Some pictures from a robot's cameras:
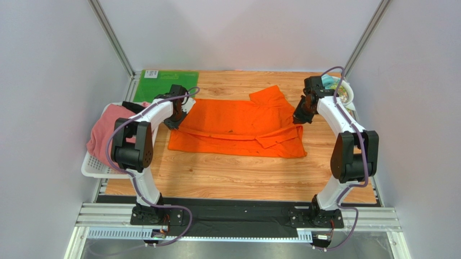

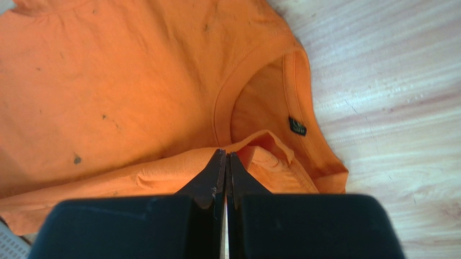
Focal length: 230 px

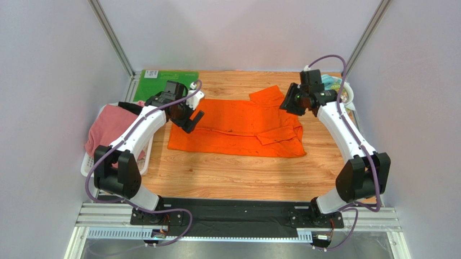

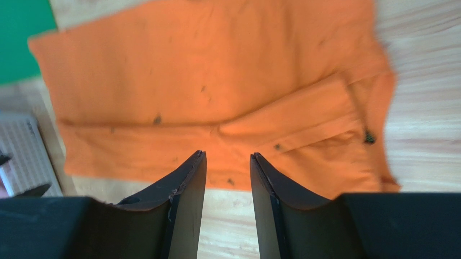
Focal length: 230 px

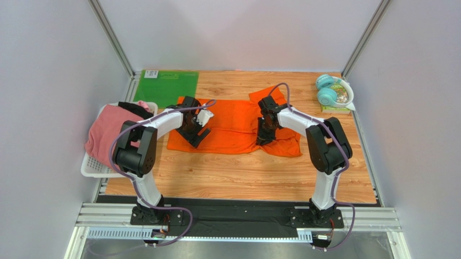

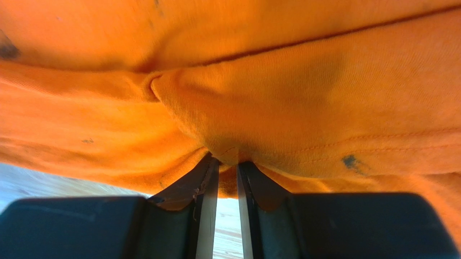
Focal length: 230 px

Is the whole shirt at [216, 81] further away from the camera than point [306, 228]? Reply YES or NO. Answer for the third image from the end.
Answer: YES
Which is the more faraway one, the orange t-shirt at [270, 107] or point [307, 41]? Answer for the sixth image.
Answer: the orange t-shirt at [270, 107]
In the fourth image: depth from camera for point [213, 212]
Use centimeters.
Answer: 40.2 cm
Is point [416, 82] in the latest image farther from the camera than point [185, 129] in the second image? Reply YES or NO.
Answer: NO
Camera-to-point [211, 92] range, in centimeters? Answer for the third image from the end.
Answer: 34.1 cm
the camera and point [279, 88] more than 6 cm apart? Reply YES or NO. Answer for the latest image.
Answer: YES
